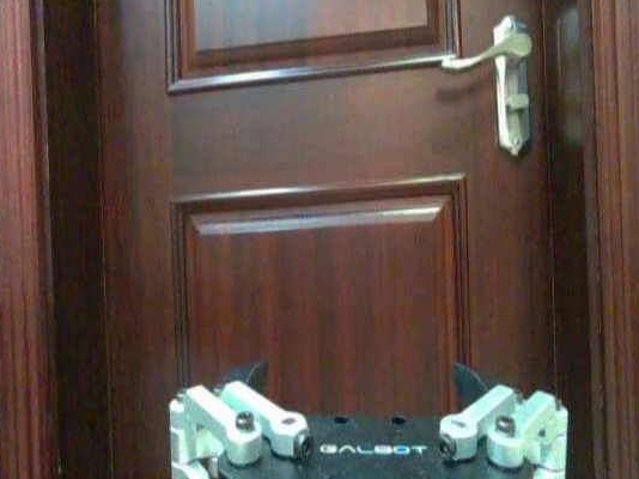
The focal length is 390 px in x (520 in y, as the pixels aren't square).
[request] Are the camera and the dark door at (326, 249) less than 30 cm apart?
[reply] no
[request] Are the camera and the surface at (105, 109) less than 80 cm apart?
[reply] yes
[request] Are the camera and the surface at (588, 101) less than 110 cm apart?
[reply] yes
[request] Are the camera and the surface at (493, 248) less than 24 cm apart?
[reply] no
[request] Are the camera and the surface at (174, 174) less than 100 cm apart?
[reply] yes
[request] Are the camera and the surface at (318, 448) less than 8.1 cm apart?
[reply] no
